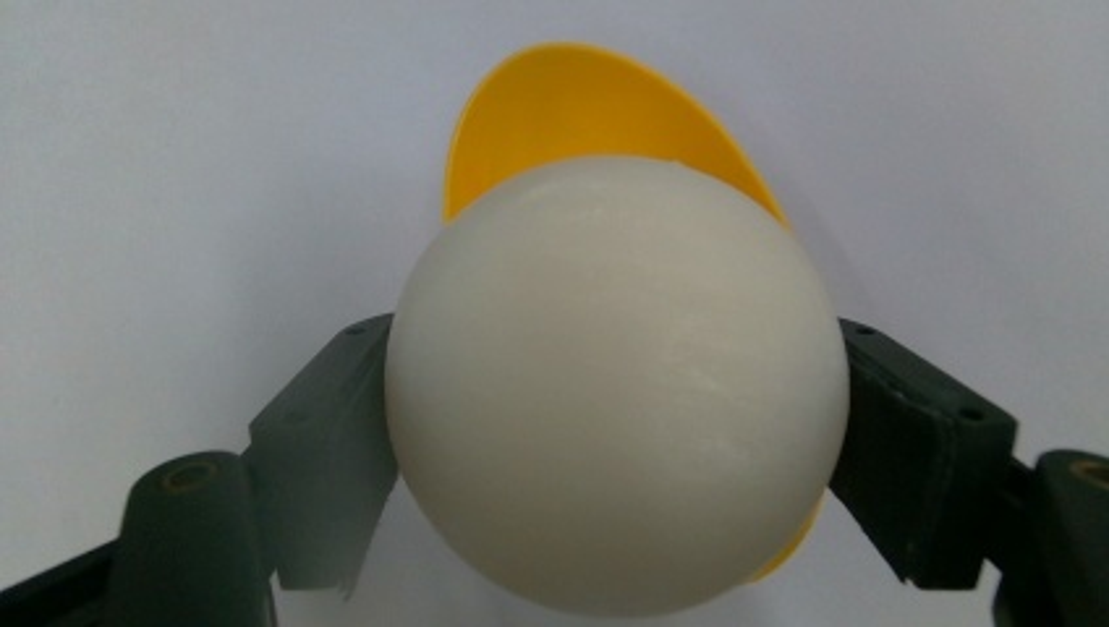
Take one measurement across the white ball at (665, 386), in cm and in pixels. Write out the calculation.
True size ≈ 6.2 cm
Endpoints: (388, 386), (846, 386)
Size in pixels = 846 - 388 = 458 px
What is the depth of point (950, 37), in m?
0.193
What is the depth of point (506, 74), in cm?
13.1
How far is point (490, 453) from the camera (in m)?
0.070
